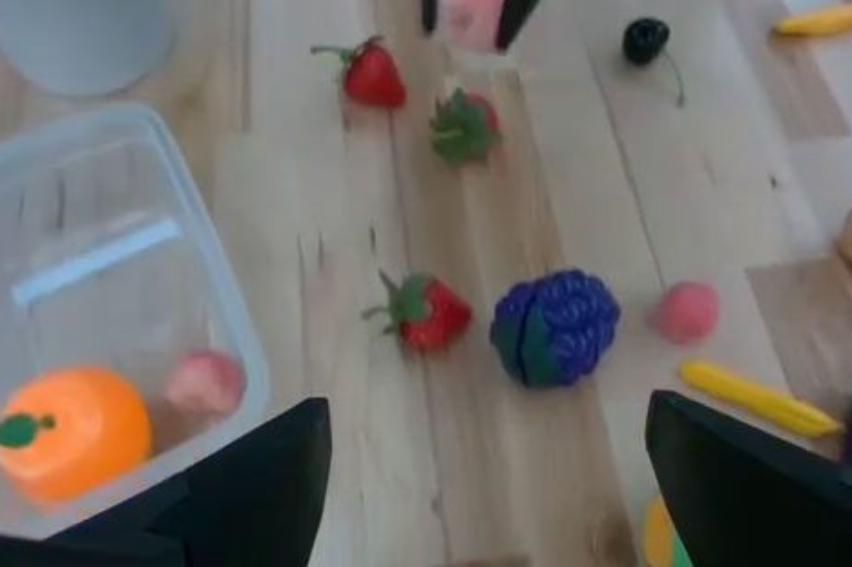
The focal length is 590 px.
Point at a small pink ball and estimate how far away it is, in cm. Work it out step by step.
Location: (688, 309)
Opposite edges: (685, 281), (685, 343)
Apparent span = 343 - 281 = 62 px
True span ≈ 2.8 cm
Depth = focal length · true span / apparent span = 590 · 2.8 / 62 = 26.6 cm
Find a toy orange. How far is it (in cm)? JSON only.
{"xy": [72, 432], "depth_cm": 20.9}
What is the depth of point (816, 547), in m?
0.066
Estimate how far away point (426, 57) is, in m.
0.349
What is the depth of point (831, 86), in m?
0.340
